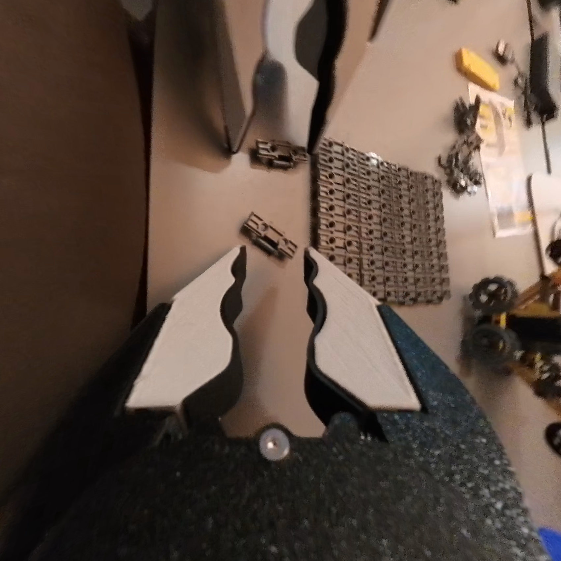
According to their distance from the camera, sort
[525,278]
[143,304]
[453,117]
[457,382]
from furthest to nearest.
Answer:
[525,278] > [453,117] > [143,304] > [457,382]

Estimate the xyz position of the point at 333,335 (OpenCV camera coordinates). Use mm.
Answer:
(16, 17, 82)

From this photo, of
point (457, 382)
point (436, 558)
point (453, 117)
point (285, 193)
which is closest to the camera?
point (436, 558)

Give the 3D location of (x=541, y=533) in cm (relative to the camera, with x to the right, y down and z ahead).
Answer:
(28.5, 27.6, 29.7)

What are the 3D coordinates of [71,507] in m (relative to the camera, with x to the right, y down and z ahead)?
(-0.036, 0.039, 0.046)

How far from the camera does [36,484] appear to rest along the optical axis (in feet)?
0.298

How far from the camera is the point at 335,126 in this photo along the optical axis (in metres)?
0.207

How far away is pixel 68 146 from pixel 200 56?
0.104 m

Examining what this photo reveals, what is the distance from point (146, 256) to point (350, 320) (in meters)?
0.108

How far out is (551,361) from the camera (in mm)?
289

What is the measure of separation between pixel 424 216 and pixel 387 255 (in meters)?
0.067

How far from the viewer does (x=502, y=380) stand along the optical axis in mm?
298

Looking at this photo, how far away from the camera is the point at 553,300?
27.5 centimetres

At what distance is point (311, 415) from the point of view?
174 mm

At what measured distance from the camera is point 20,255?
8.5 cm

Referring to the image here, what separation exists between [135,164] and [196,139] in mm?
41

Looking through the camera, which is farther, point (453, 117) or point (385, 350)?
point (453, 117)

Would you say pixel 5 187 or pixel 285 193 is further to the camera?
pixel 285 193

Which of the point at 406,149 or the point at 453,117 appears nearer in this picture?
the point at 406,149

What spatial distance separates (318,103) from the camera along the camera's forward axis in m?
0.164

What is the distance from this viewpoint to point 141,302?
0.135 m

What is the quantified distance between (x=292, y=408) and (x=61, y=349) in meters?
0.126

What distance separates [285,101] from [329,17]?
0.171 ft
